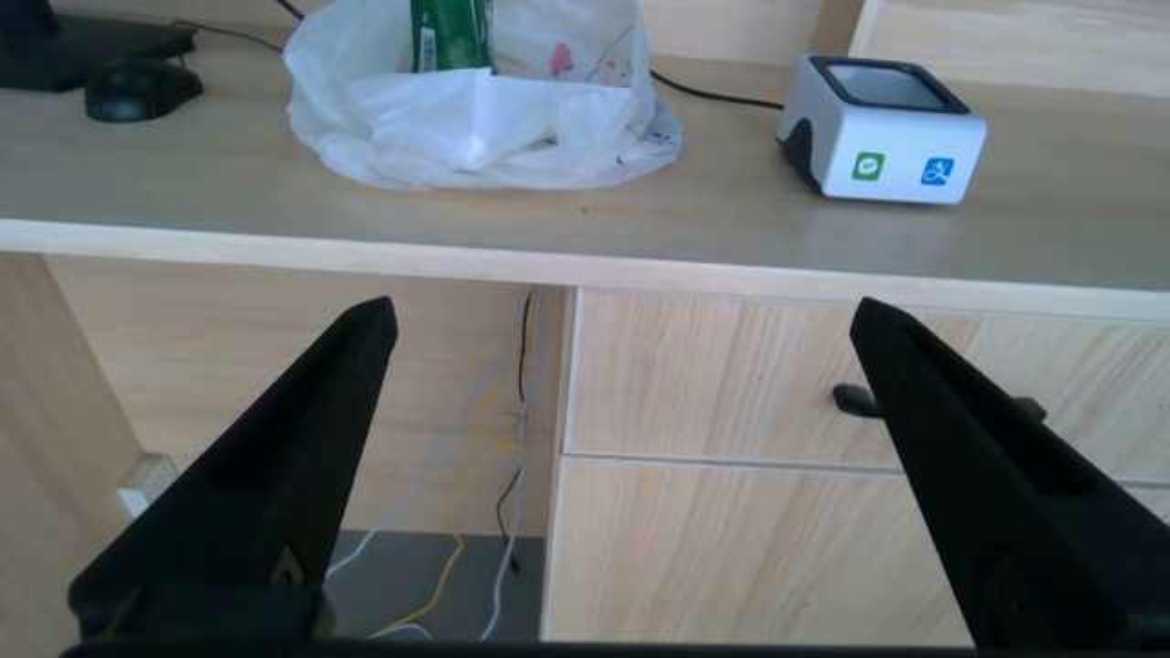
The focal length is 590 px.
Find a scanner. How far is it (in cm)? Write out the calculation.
Location: (883, 130)
Endpoints: (778, 121), (984, 142)
Span in pixels = √((984 - 778)² + (142 - 121)²) = 207 px
True span ≈ 13.3 cm
Depth = focal length × true span / span in pixels = 590 × 13.3 / 207 = 37.9 cm
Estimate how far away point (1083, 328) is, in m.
0.326
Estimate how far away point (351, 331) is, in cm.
11.0
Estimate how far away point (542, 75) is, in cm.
52.0
